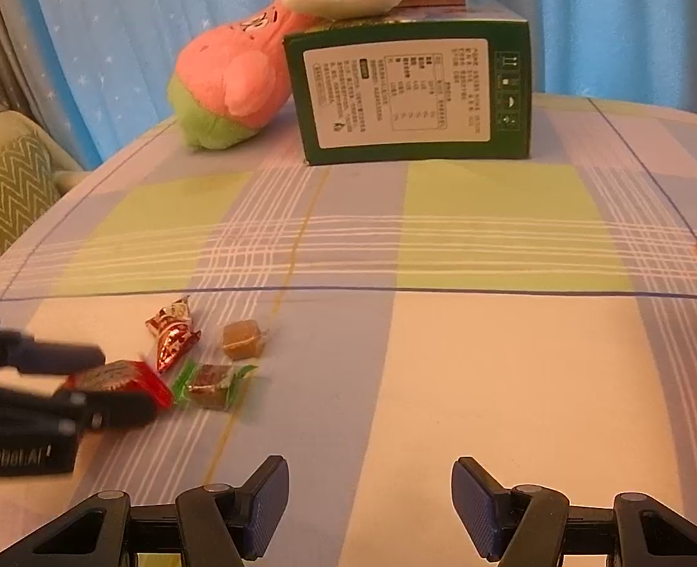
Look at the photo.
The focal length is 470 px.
Q1. Which is more close to camera, the red packet at (127,380) or the green box at (411,91)?
1) the red packet
2) the green box
A1. 1)

Q2. Checking: how far is the pink plush at (229,81) from my camera right now?
1) 94 cm
2) 45 cm
A2. 2)

Q3. distance from camera to the point at (346,564)?
1) 11 cm
2) 39 cm
3) 26 cm
4) 17 cm
A3. 4)

Q4. camera-to-point at (236,210) minus camera-to-point at (373,410)?
1) 34 cm
2) 67 cm
3) 9 cm
4) 17 cm
A4. 4)

Q5. Estimate the camera's range to the point at (339,475).
1) 85 cm
2) 20 cm
3) 41 cm
A5. 2)

Q6. The point at (695,224) — depth?
1) 20 cm
2) 30 cm
A6. 2)

Q7. what depth is the point at (247,450) at
1) 7 cm
2) 22 cm
3) 37 cm
4) 13 cm
A7. 2)

Q8. How much is the distance from the green box at (411,91) to the red packet at (127,380)?
1) 63 cm
2) 31 cm
A8. 2)

